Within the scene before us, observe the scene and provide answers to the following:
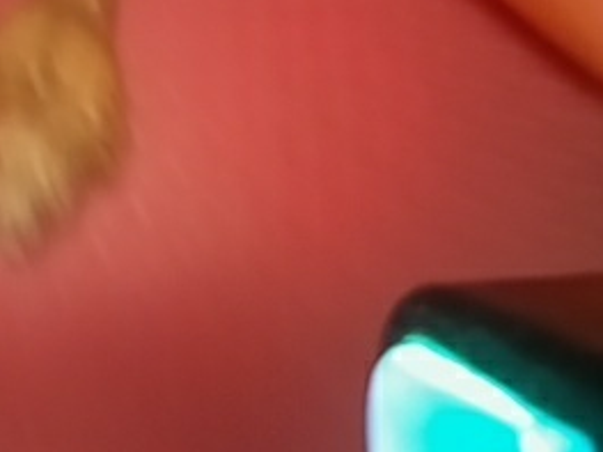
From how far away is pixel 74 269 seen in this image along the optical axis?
0.15 m

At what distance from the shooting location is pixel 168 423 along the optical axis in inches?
6.09

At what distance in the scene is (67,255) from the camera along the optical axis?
0.15 metres

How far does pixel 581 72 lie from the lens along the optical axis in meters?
0.18

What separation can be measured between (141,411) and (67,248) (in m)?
0.04

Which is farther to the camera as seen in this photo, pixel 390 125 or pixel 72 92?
pixel 390 125

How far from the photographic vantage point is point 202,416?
157 millimetres

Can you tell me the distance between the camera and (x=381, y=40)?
0.554 feet

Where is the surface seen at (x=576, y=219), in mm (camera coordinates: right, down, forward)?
(59, -2, 179)

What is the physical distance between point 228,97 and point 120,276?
1.72 inches

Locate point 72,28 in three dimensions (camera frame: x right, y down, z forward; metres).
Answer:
(-0.041, -0.036, 0.133)

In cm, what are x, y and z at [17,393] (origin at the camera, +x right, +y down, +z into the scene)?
(-5.5, 3.4, 14.7)

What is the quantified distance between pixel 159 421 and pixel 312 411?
0.03 m

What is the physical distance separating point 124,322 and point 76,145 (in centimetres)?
3.9

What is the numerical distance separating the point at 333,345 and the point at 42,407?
0.06m

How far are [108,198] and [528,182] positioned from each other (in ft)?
0.30

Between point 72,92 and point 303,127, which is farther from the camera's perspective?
point 303,127

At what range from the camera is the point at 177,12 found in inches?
6.18

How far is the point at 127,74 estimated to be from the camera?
153mm

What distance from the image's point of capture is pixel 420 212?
170mm
